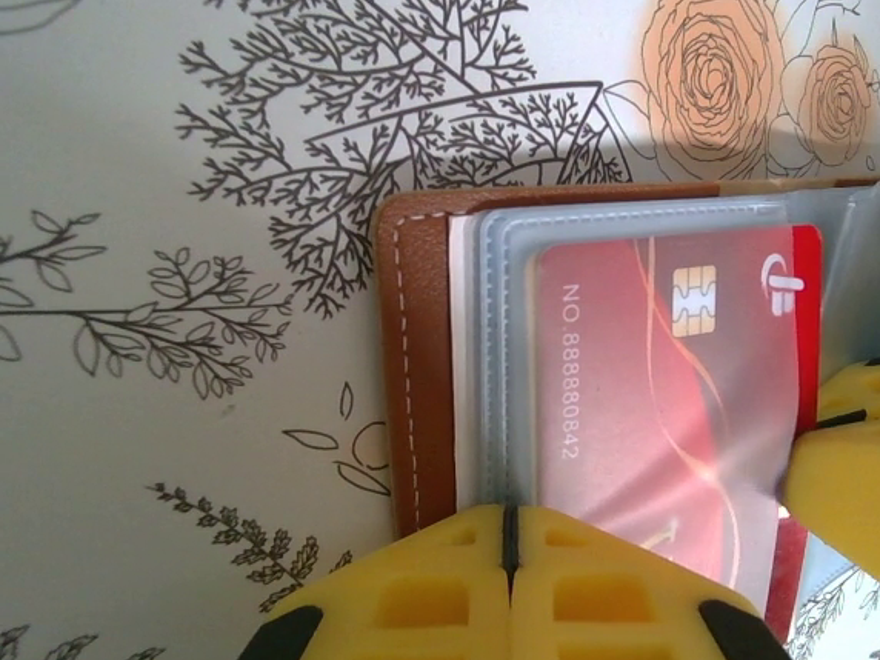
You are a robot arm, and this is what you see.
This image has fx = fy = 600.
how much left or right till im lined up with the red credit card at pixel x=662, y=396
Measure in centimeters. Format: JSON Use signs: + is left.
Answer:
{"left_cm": -2.4}
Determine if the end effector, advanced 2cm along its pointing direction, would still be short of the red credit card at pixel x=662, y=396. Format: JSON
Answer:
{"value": false}
